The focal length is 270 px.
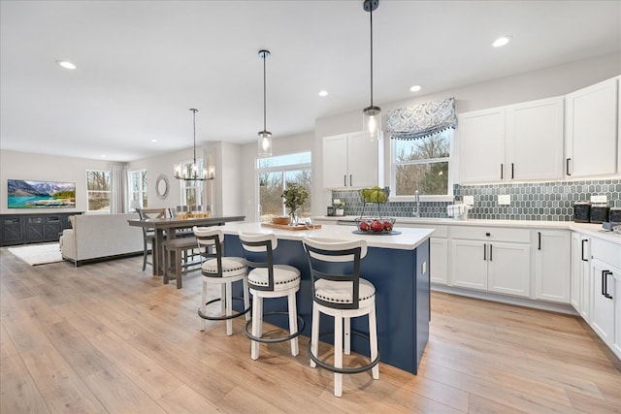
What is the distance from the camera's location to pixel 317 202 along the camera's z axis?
520cm

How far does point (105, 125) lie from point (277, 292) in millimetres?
5653

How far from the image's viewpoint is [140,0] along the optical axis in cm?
207

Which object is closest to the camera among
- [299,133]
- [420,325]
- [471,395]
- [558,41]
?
[471,395]

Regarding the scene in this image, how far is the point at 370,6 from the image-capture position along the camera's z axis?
2.11 m

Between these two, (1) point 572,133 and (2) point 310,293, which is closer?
(2) point 310,293

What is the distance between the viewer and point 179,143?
7.19 m

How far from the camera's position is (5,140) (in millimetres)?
6320

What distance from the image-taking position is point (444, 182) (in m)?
3.93

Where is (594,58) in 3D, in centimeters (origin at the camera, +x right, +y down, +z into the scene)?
(313, -164, 296)

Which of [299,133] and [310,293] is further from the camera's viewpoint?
[299,133]

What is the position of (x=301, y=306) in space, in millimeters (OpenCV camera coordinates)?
(-82, 885, 2371)

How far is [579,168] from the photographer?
2.76m

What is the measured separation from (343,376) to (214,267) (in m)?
1.33

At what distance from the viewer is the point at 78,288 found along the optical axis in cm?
375

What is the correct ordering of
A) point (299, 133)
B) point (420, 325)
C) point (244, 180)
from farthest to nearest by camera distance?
1. point (244, 180)
2. point (299, 133)
3. point (420, 325)

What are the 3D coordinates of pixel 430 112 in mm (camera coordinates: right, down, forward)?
(1689, -1326, 3773)

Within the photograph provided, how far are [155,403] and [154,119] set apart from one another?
4.92 metres

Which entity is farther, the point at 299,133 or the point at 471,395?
the point at 299,133

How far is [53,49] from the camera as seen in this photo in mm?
2734

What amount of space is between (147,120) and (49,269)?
127 inches

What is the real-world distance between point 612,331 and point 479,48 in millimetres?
2707

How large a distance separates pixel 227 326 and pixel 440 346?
182 centimetres
